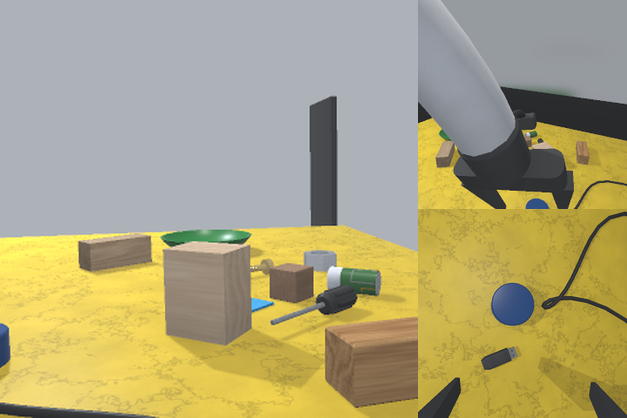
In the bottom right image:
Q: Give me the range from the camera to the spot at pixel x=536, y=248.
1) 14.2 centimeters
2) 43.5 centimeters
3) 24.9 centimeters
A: 3
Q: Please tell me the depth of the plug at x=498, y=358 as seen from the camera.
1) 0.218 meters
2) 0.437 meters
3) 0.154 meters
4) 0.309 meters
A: 1
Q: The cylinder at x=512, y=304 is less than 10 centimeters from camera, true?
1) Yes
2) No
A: 2
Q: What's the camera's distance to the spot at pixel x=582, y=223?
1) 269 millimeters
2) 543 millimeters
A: 1
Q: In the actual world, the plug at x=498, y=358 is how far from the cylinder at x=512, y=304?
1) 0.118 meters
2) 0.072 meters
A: 2
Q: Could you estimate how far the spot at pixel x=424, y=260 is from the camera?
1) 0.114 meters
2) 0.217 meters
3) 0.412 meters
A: 2
